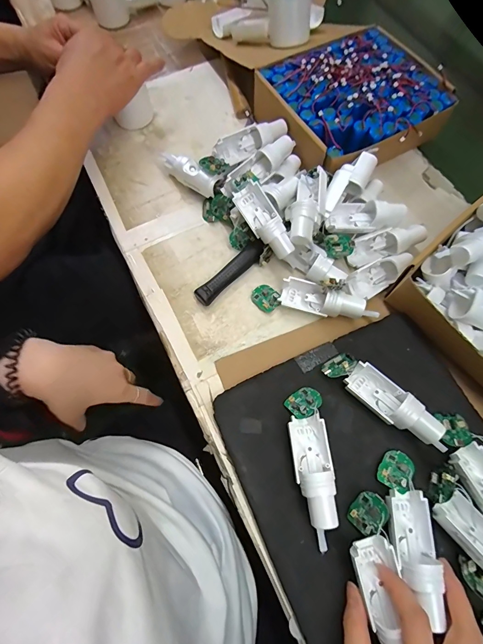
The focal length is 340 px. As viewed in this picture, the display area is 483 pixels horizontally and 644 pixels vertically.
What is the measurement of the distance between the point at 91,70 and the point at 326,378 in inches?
17.80

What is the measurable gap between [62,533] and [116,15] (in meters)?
0.79

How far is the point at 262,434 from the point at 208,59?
611mm

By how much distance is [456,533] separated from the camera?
0.28m

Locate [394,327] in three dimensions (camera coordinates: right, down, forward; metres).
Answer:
(0.172, 0.006, 0.380)

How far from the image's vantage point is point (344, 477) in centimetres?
32.1

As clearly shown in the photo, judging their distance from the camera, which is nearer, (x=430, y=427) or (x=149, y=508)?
(x=430, y=427)

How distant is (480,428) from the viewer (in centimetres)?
32.9

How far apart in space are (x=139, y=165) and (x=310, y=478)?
1.502 ft

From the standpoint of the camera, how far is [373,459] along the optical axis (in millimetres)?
327

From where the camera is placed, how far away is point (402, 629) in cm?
24.4

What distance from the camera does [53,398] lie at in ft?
1.01

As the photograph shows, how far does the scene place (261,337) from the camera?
384 mm

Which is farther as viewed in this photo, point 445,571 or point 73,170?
point 73,170

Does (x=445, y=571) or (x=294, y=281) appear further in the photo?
(x=294, y=281)

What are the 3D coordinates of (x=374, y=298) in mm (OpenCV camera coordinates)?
(159, -28, 407)

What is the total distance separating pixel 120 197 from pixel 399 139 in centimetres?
37.2

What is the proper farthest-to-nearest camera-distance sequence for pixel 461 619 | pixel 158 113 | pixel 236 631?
pixel 158 113
pixel 236 631
pixel 461 619

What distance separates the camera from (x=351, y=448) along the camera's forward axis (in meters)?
0.33

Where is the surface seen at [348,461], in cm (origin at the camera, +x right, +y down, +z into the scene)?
(10.4, 13.5, 32.8)

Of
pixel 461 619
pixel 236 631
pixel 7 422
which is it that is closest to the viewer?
pixel 461 619

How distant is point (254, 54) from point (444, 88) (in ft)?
0.93

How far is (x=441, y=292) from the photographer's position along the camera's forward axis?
358mm
